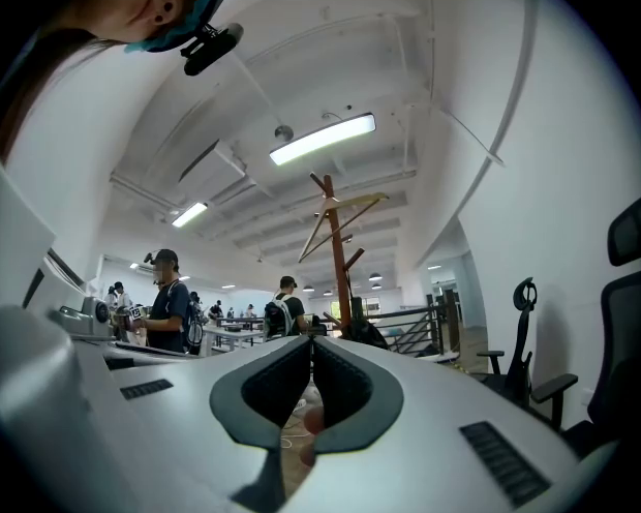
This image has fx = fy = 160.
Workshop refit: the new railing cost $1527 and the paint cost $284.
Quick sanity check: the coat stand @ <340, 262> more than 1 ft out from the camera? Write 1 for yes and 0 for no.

1

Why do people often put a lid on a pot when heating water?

A lid traps heat and steam, so the water boils faster.

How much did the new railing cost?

$1527

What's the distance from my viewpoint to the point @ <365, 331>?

I'd estimate 1.2 ft.

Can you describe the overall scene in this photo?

This is a wide fisheye view of a bright indoor workspace with white walls and a white ceiling, seen past a pair of dark gripper jaws. Several people are standing in the room, and part of someone's head shows at the top left. There is also a wooden stand with a hanger on it, and some office seating on the right.

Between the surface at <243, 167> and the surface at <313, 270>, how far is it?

13.2 ft or so.

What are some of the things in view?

People, chairs, a wooden stand, a hanger, backpacks, ceiling lights, gripper jaws

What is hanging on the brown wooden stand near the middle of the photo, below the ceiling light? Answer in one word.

Hanger

